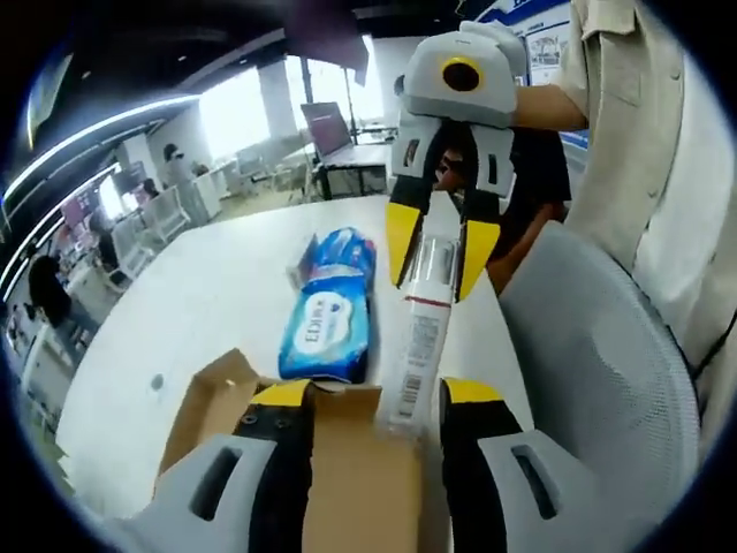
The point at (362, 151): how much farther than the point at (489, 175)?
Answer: 770 millimeters
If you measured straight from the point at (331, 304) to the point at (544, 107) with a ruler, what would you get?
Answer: 402 millimeters
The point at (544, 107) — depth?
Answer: 196 millimeters
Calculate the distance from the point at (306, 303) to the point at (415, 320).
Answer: 260 millimeters
